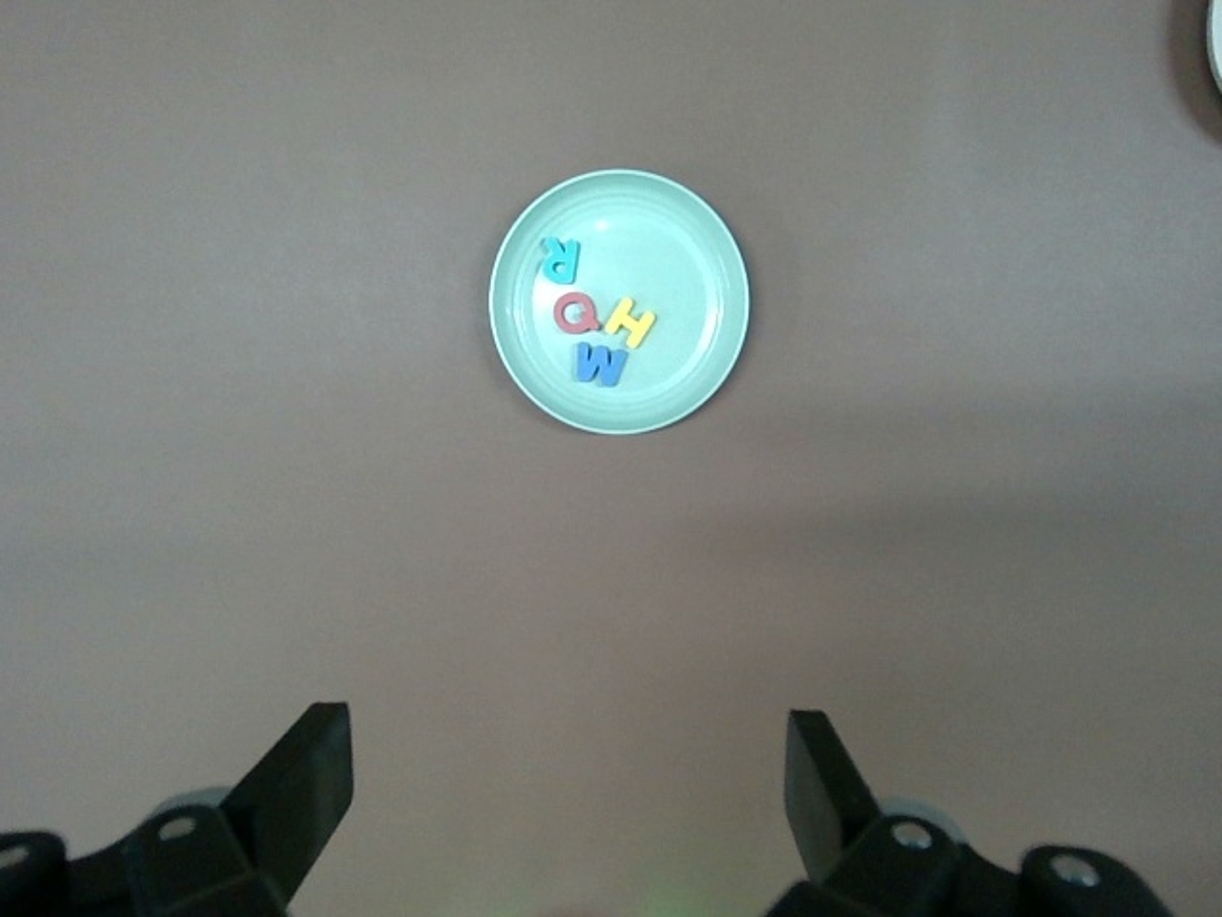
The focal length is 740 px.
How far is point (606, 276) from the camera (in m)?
0.584
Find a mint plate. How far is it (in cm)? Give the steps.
Location: (688, 228)
Edge pixels: (619, 170), (619, 434)
Span in the image = 434 - 170 = 264 px
True span ~ 20.0 cm
Depth = focal length * true span / span in the image = 740 * 20.0 / 264 = 56.1 cm
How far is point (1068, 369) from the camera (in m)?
0.600
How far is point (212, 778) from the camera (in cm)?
66.5
